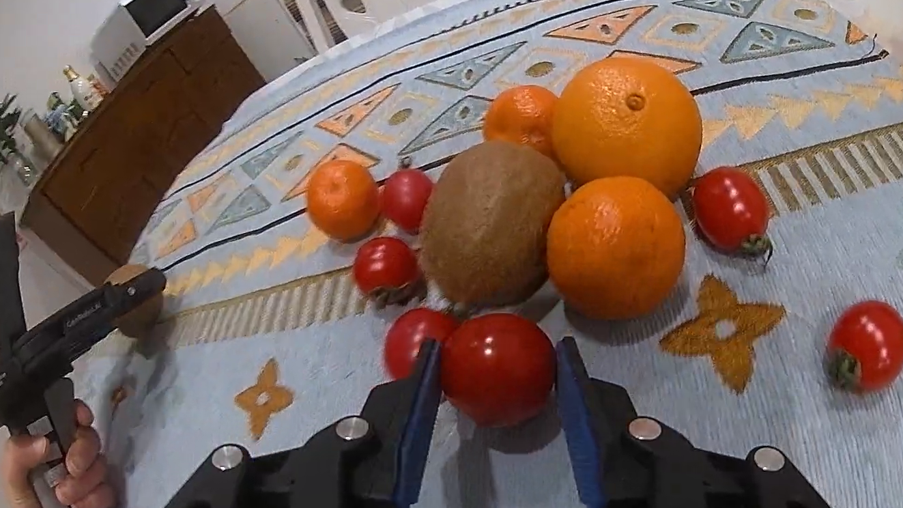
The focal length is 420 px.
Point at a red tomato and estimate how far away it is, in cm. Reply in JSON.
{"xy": [497, 360], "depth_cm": 11.0}
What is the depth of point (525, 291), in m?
0.142
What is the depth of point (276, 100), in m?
0.442
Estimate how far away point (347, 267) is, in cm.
20.4
